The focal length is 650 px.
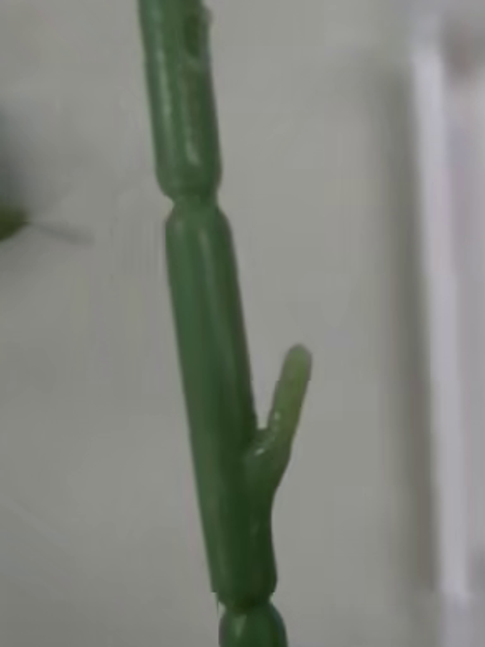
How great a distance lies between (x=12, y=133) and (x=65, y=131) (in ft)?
0.125

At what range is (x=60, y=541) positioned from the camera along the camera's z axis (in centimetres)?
43.8

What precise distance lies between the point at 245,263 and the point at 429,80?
0.449ft

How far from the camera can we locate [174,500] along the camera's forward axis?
15.94 inches

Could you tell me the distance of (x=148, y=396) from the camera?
0.406m

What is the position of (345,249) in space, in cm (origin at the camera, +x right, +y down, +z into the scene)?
(5.6, -4.0, 35.7)

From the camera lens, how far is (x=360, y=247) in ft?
1.162

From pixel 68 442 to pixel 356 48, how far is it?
0.292 metres

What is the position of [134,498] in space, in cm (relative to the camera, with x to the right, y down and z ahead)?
(-6.9, 11.3, 41.5)

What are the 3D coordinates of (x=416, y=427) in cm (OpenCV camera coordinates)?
(9.6, 5.7, 35.0)

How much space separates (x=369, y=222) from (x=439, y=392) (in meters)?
0.098

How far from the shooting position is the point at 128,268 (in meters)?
0.404

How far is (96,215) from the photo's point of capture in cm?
40.8

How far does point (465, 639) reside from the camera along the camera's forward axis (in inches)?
12.45

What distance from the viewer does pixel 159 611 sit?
41.5cm

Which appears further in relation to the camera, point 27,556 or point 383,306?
point 27,556

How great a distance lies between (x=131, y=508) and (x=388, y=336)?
199mm

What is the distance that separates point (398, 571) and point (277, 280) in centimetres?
18.1

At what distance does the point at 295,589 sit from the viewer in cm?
38.1
